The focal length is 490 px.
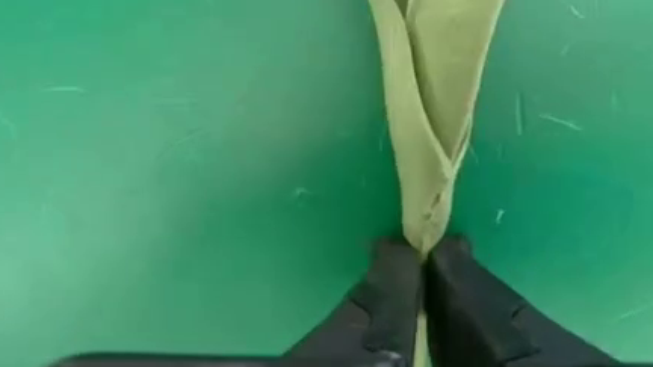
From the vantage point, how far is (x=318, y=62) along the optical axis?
9.3 centimetres

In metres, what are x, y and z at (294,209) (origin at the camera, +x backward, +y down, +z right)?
(-0.101, 0.005, -0.006)

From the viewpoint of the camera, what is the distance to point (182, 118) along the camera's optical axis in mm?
99

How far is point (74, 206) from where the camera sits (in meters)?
0.107

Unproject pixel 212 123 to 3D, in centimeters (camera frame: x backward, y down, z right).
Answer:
(-9.8, -1.2, -2.2)

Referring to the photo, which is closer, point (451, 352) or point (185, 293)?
point (451, 352)

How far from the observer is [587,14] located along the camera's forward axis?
0.085 meters

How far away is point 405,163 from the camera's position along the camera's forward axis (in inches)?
3.71

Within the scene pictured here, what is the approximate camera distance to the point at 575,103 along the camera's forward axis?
89 mm

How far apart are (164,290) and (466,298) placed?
0.219 feet

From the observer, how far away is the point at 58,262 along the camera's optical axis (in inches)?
4.35

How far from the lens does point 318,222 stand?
0.332ft

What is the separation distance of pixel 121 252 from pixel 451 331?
72mm

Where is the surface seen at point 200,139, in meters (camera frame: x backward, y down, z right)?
(-0.100, -0.009, -0.025)

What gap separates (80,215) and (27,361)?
4.0 centimetres

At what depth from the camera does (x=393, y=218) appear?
9.9 centimetres

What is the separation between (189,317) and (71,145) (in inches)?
1.71

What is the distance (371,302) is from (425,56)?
45 millimetres

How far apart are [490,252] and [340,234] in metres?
0.031

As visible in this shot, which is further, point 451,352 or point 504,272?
point 504,272

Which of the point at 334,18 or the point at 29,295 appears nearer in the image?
the point at 334,18
